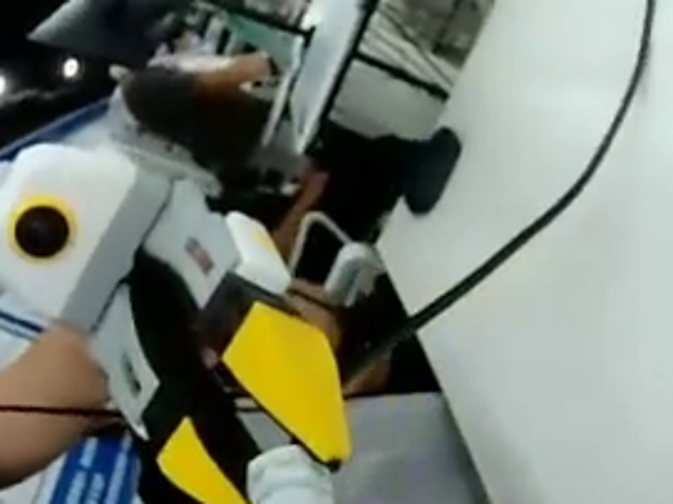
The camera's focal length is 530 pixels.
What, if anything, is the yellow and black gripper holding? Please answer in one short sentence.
It is unclear from this view whether the gripper is holding anything.
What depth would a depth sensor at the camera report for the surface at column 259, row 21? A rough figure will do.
147 cm.
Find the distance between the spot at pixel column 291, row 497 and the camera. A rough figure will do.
11 cm.
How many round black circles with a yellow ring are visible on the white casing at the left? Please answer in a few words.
Only one.
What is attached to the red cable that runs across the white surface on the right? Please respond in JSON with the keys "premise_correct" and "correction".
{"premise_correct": false, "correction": "The cable running across the white surface on the right is black, not red."}
